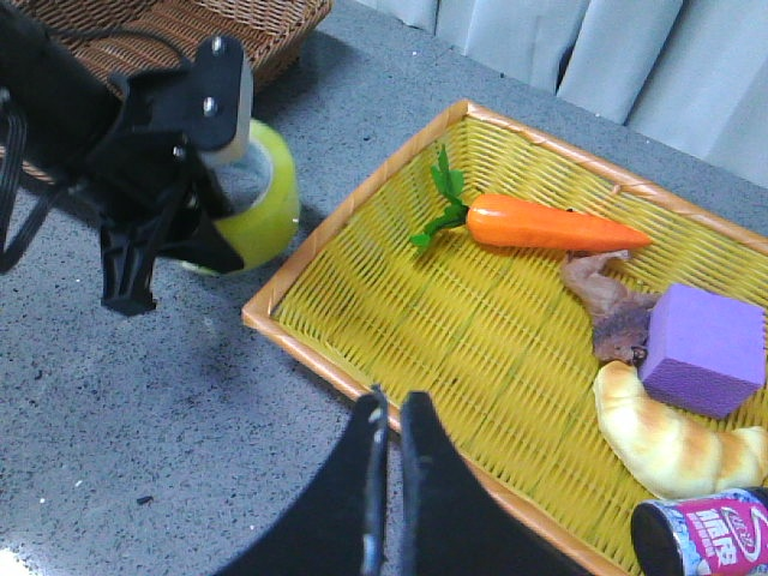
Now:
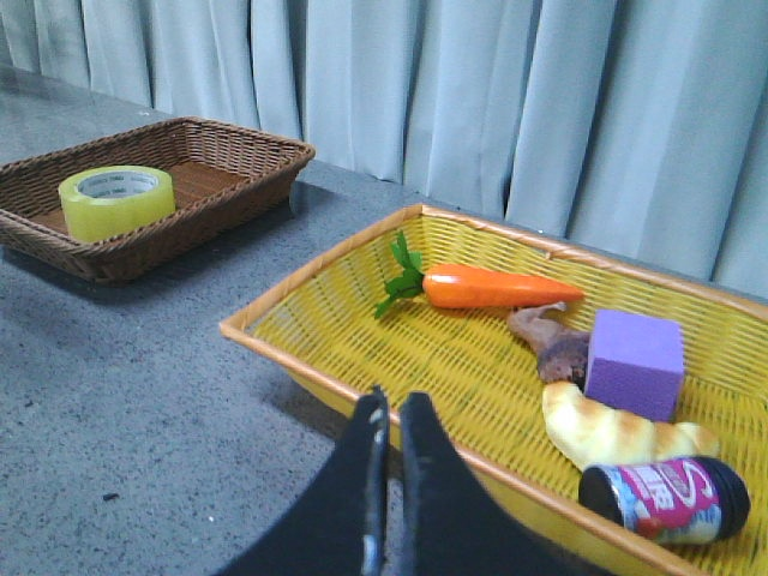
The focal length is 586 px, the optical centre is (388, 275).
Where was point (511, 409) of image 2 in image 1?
[560, 387]
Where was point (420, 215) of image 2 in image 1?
[465, 117]
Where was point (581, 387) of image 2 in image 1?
[639, 370]
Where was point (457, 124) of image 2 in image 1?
out of view
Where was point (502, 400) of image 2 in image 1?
[550, 374]
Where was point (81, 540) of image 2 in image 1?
[121, 555]
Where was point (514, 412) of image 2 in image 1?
[563, 390]
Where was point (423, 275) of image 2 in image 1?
[467, 208]
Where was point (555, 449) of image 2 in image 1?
[605, 442]
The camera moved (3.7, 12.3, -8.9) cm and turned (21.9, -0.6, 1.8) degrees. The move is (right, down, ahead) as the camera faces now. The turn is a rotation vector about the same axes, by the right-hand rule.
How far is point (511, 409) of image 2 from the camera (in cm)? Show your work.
Same point in image 1: (560, 387)
Lens distortion: small
With the camera's turn undone = (560, 387) rotated by (-21.9, 0.6, -1.8) degrees = (604, 645)
Disparity in y = 645 - 409 = 236 px
Pixels from centre = 645 - 275 = 370 px
Depth = (focal length · move down - pixels from centre · move ahead) / disparity = (586 · 12.3 - 370 · (-8.9)) / 236 = (7207.8 - (-3293)) / 236 = 10500.8 / 236 = 44.5 cm
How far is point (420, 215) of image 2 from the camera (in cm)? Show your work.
Same point in image 1: (465, 117)
Lens distortion: small
With the camera's turn undone = (465, 117) rotated by (-21.9, 0.6, -1.8) degrees = (468, 343)
Disparity in y = 343 - 215 = 128 px
Pixels from centre = 343 - 275 = 68 px
Depth = (focal length · move down - pixels from centre · move ahead) / disparity = (586 · 12.3 - 68 · (-8.9)) / 128 = (7207.8 - (-605.2)) / 128 = 7813 / 128 = 61.0 cm
